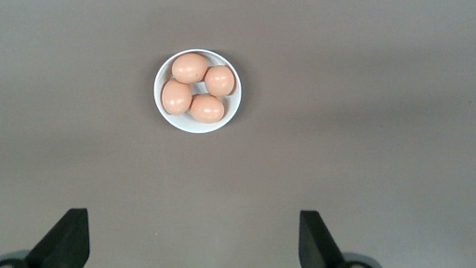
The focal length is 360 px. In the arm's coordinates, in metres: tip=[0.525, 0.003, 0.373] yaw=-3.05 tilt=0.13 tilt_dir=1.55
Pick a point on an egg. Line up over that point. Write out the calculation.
Egg: at (176, 97)
Where the gripper would land: (213, 70)
Error right in the picture ≈ -0.051 m
Error up in the picture ≈ -0.034 m
Picture right, in the arm's axes = (cos(yaw), sin(yaw)) = (cos(-3.05), sin(-3.05)) = (-0.996, -0.091)
Picture up, in the arm's axes = (-sin(yaw), cos(yaw)) = (0.091, -0.996)
Move = error right × picture right + error up × picture up = -0.051 × (-0.996, -0.091) + (-0.034) × (0.091, -0.996) = (0.048, 0.039) m
Goal = tip + move = (0.525, 0.003) + (0.048, 0.039) = (0.573, 0.042) m
Distance to move = √(0.048² + 0.039²) = 0.062 m
Already lined up (within 0.02 m)? 0.062 ≥ 0.02, so no
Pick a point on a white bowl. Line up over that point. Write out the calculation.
White bowl: at (182, 122)
Where the gripper would land: (213, 70)
Error right in the picture ≈ -0.045 m
Error up in the picture ≈ -0.074 m
Picture right, in the arm's axes = (cos(yaw), sin(yaw)) = (cos(-3.05), sin(-3.05)) = (-0.996, -0.091)
Picture up, in the arm's axes = (-sin(yaw), cos(yaw)) = (0.091, -0.996)
Move = error right × picture right + error up × picture up = -0.045 × (-0.996, -0.091) + (-0.074) × (0.091, -0.996) = (0.038, 0.078) m
Goal = tip + move = (0.525, 0.003) + (0.038, 0.078) = (0.563, 0.081) m
Distance to move = √(0.038² + 0.078²) = 0.087 m
Already lined up (within 0.02 m)? 0.087 ≥ 0.02, so no
